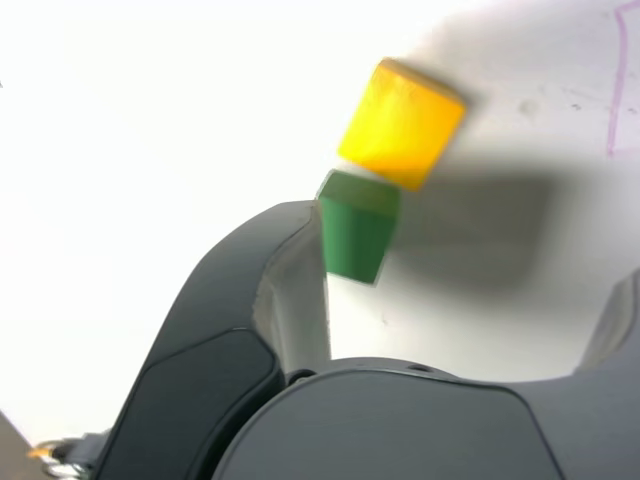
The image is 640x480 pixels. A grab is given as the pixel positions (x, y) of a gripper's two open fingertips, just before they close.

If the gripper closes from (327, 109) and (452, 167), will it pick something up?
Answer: Yes

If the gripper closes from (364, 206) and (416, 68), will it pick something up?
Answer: No

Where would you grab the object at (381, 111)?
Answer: [[341, 89], [459, 145]]

